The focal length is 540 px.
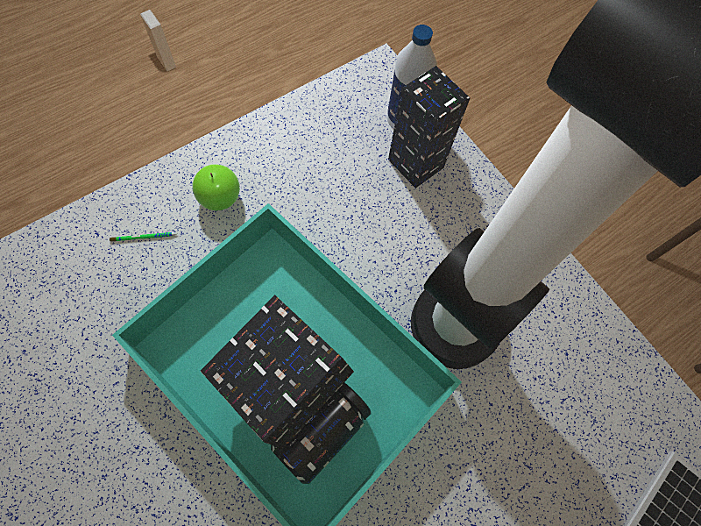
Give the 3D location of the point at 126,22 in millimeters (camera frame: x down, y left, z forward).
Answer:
(-935, 870, 2098)

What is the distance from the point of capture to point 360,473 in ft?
2.553

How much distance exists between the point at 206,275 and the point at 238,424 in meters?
0.233

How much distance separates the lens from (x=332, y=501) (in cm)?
76.3

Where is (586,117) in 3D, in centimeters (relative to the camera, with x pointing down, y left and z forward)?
(-10.6, -17.2, 39.4)

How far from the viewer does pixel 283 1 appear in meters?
2.172

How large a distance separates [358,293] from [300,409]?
0.672ft

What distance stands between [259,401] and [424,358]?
25.6 centimetres

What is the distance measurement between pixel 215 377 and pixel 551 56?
1974 millimetres

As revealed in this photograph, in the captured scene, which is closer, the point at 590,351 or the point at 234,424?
the point at 234,424

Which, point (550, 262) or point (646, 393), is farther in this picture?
point (646, 393)

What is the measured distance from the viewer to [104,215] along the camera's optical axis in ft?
3.006

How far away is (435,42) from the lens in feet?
6.973

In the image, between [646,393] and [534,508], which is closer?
[534,508]

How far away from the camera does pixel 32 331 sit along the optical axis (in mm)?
837

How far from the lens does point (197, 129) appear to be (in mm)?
1929

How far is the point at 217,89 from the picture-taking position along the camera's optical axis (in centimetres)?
199.7
